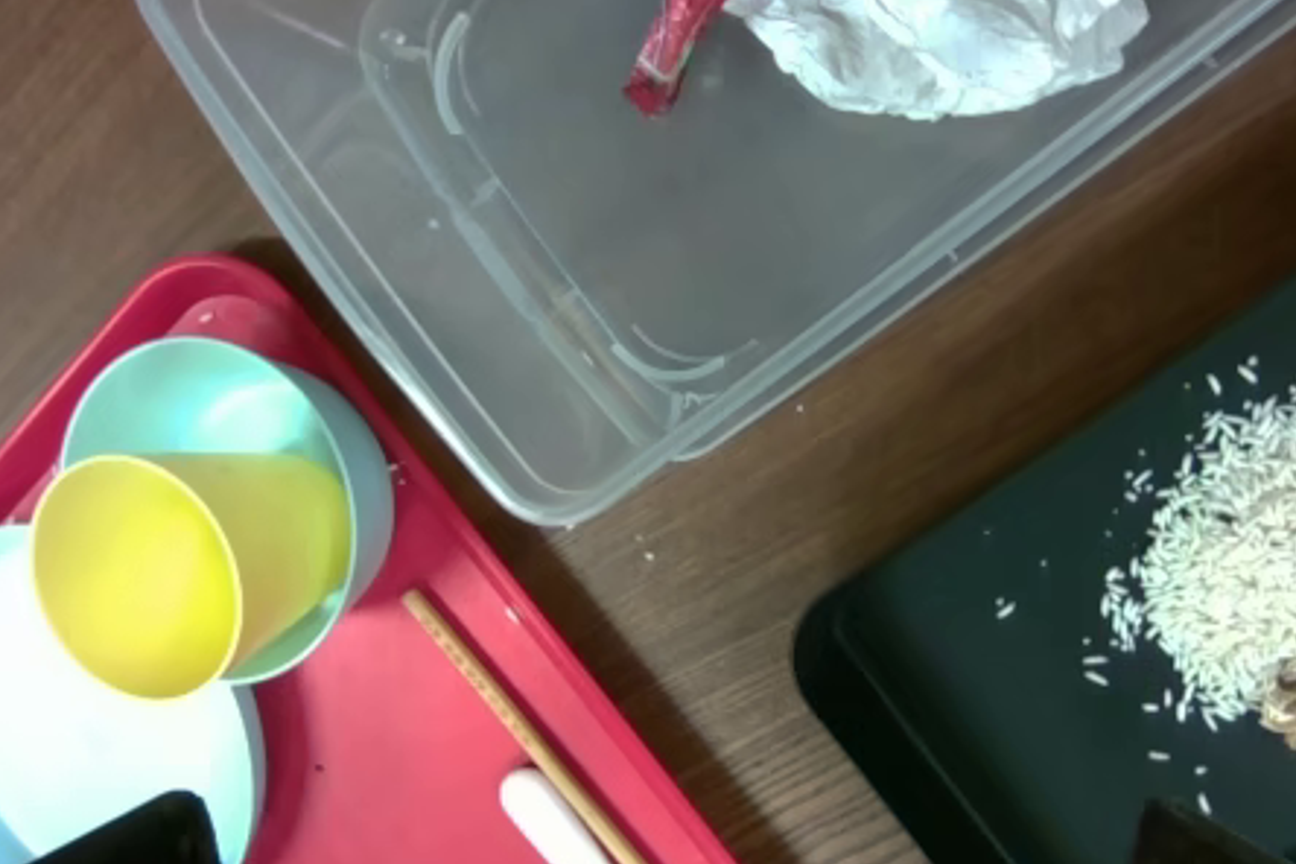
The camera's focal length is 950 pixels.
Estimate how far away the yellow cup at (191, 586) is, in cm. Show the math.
Physical size ≈ 7.1 cm
Edge pixels: (191, 453), (191, 690)
Size in pixels = 690 − 453 = 237 px
Distance from the camera = focal length × physical size ÷ size in pixels = 950 × 7.1 ÷ 237 = 28.5 cm
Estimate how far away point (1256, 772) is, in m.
0.29
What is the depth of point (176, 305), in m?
0.36
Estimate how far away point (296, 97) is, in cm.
26.3
